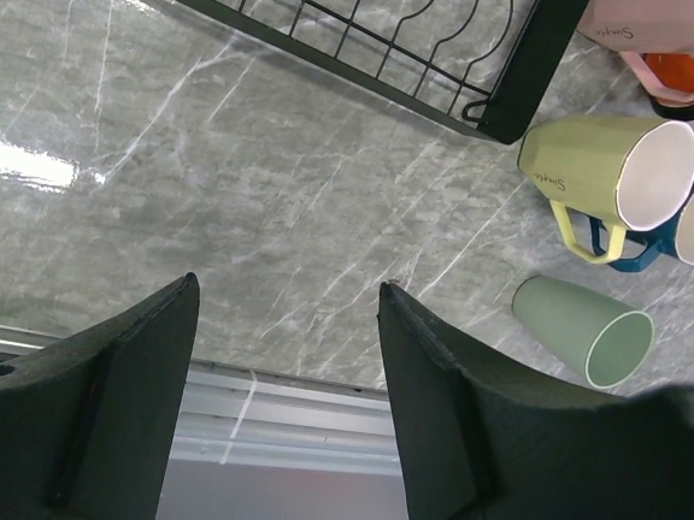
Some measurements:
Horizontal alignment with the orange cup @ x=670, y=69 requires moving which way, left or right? right
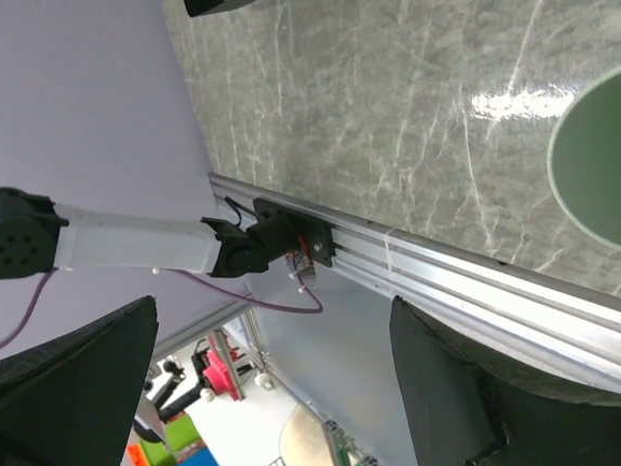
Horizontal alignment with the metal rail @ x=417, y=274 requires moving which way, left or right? right
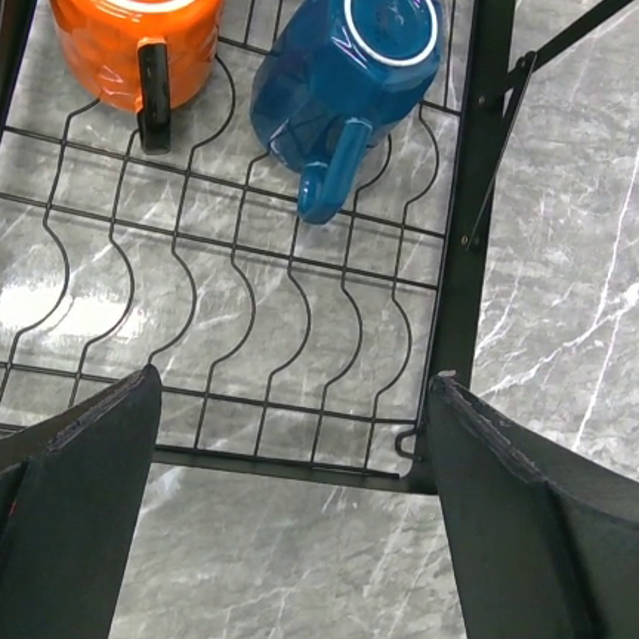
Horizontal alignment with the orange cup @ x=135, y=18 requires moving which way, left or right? left
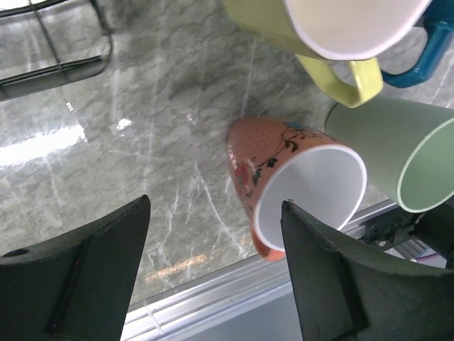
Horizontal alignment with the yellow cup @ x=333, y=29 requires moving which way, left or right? right
